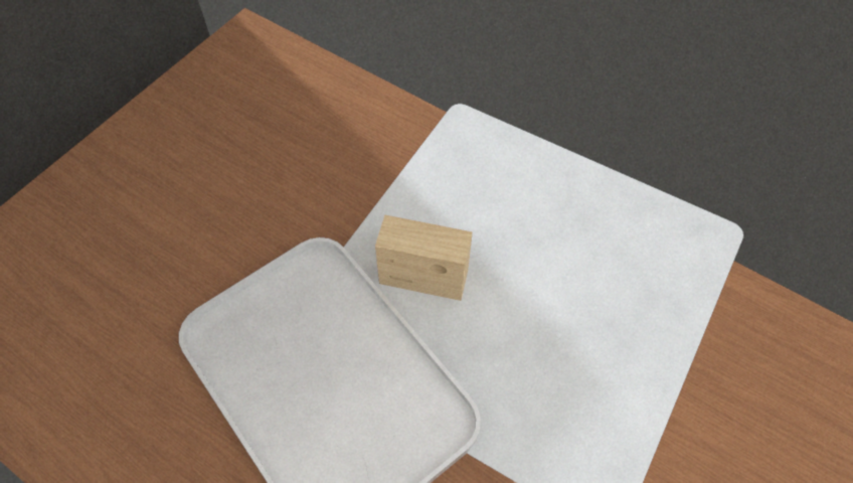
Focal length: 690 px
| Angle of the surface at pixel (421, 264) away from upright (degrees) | 0 |
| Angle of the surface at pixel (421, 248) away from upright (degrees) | 90 |
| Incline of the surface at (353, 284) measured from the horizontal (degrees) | 0 |
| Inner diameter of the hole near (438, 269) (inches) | 0.6 |
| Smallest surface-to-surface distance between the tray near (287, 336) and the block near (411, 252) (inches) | 0.3 |
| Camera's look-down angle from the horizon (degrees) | 58 |
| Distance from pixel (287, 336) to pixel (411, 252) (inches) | 5.5 |
